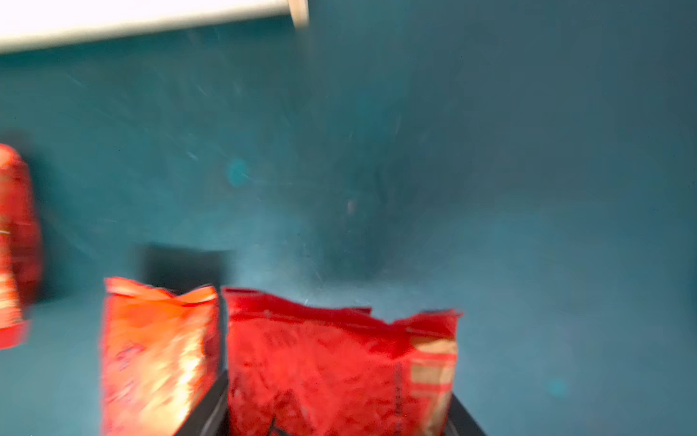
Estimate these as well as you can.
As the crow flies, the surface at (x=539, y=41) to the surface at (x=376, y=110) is 9.6 cm.
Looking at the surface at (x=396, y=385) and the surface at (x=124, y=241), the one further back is the surface at (x=124, y=241).
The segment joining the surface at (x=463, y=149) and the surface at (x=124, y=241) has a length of 20.3 cm.
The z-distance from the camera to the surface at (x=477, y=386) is 19.6 cm.
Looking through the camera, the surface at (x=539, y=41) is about 18.5 cm away.
